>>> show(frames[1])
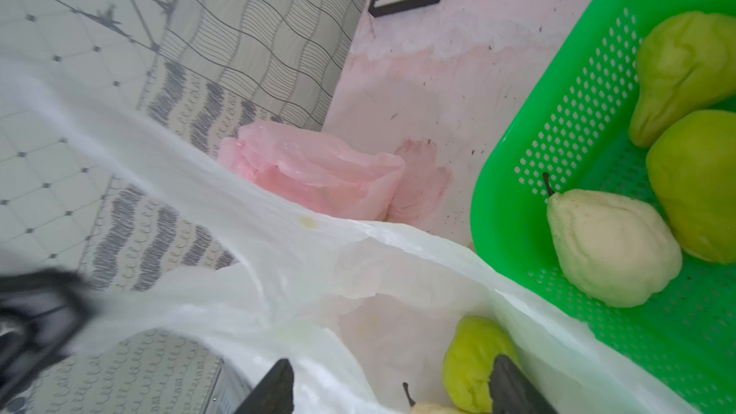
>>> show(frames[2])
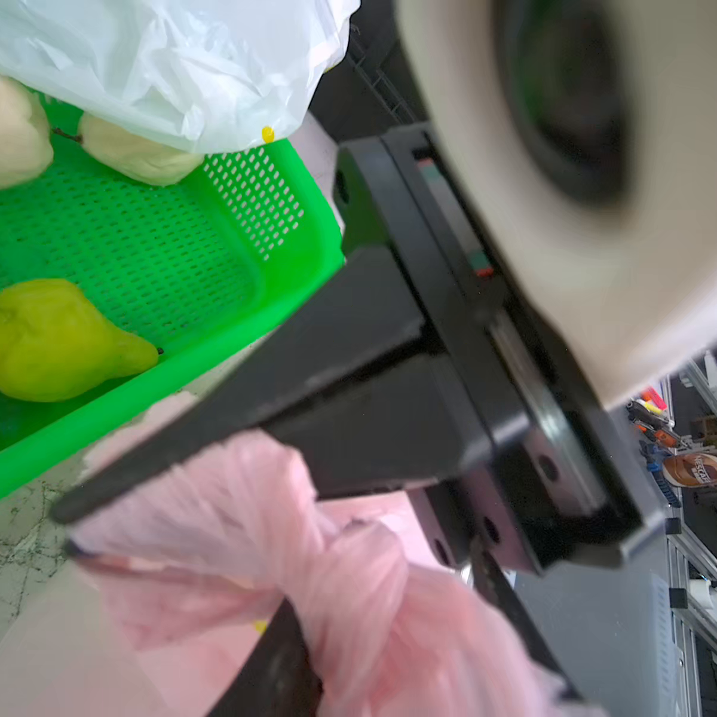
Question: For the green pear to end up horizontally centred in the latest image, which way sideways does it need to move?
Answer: right

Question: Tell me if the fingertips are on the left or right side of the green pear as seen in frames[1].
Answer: left

